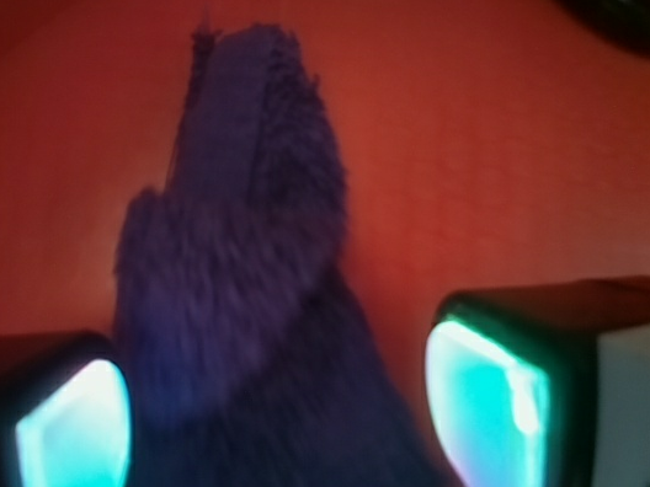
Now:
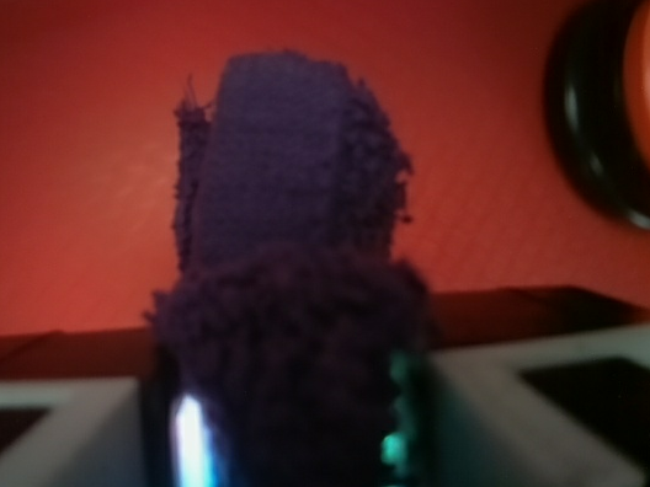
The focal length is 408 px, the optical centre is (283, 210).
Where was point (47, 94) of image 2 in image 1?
[12, 152]
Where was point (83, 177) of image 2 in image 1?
[93, 238]
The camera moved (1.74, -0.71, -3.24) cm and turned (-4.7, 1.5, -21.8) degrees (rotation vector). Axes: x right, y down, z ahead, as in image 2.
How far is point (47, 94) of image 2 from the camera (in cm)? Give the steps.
In image 1: (12, 152)
Lens distortion: too large to triangulate
Depth ≈ 11.4 cm
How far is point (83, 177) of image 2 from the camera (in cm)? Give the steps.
In image 1: (93, 238)
Lens distortion: small
Corrected for the turn = (93, 238) rotated by (4.7, -1.5, 21.8) degrees = (89, 130)
Parallax in y = 130 − 177 = -47 px
Pixels from centre = 130 − 210 = -80 px
Depth = (focal length × move down − pixels from centre × move ahead) / parallax = (408 × (-0.71) − (-80) × (-3.24)) / (-47) = (-289.68 − 259.2) / (-47) = -548.88 / (-47) = 11.7 cm
